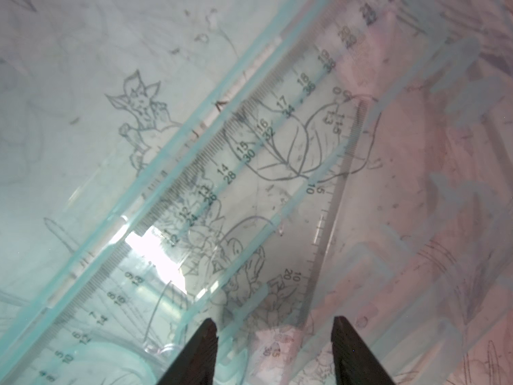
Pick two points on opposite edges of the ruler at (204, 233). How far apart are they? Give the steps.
Actual size ≈ 9.2 cm
Endpoints: (139, 177), (305, 320)
Size in the image = √((305 - 139)² + (320 - 177)²) = 219 px
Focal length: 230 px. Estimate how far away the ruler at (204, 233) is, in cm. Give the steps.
Depth = focal length × actual size / size in the image = 230 × 9.2 / 219 = 9.7 cm
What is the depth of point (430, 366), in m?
0.123
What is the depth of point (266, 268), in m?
0.101
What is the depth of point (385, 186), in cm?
10.1
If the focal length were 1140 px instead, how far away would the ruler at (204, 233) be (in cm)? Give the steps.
Depth = focal length × actual size / size in the image = 1140 × 9.2 / 219 = 47.9 cm
